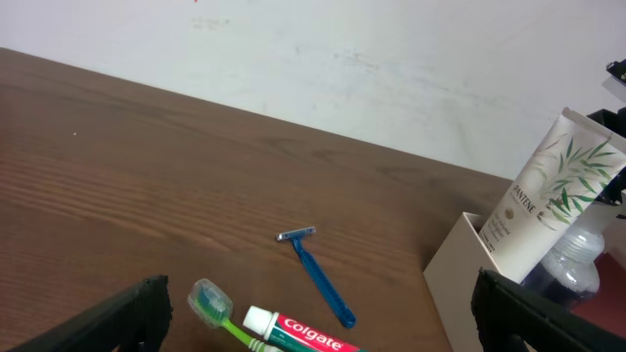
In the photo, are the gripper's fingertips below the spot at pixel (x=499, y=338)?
No
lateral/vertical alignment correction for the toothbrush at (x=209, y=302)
Left by 81 millimeters; down by 123 millimeters
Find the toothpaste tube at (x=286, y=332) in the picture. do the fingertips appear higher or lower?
Higher
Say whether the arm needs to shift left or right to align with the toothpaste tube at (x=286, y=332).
Left
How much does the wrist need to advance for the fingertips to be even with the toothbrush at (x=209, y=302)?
106 millimeters
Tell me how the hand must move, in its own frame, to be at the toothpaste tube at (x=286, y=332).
Left by 22 millimeters; down by 141 millimeters; forward by 93 millimeters
